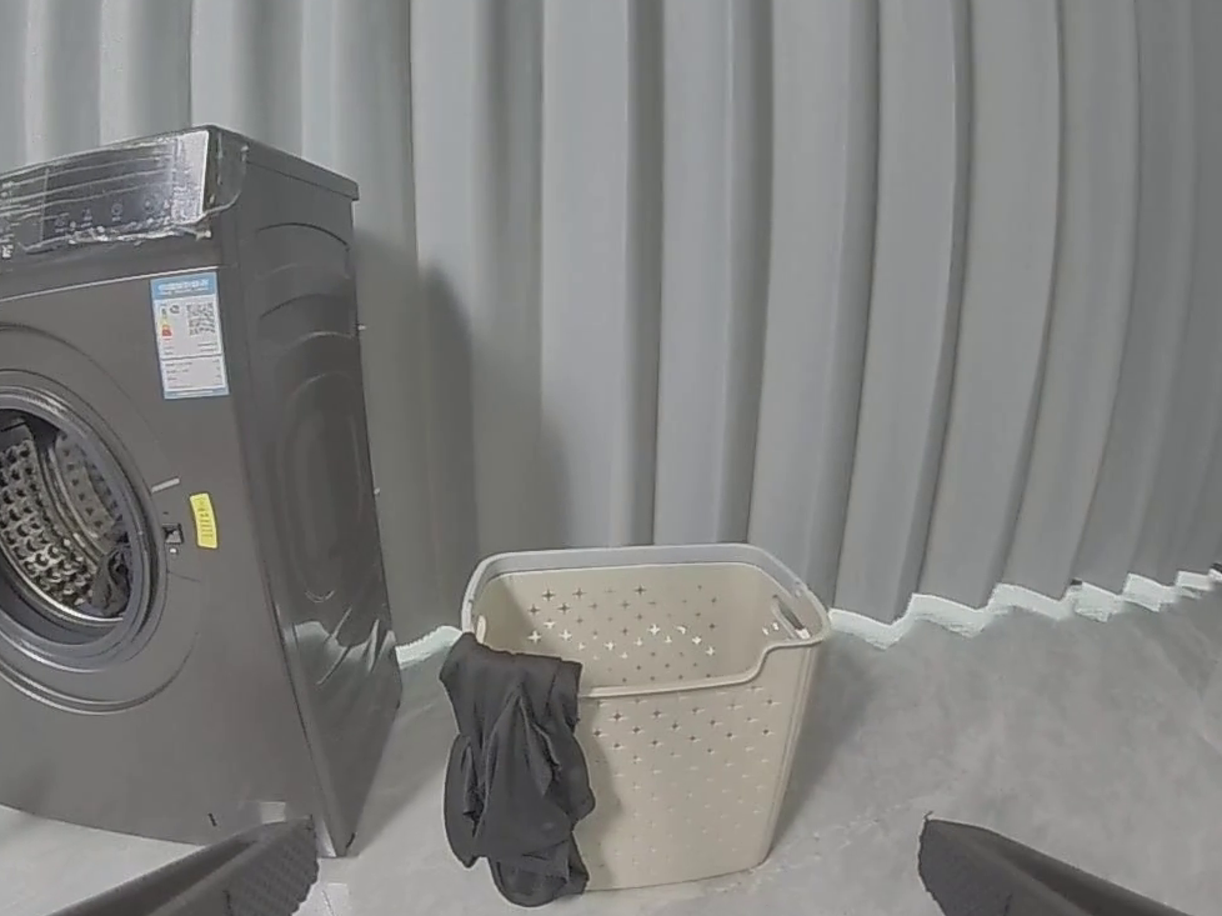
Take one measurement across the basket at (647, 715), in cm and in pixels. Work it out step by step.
Actual size ≈ 43.0 cm
Edges: (643, 549), (652, 886)
Apparent size = √((652 − 643)² + (886 − 549)²) = 337 px
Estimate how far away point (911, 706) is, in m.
1.060
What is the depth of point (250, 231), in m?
0.539
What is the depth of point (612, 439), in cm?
114.0
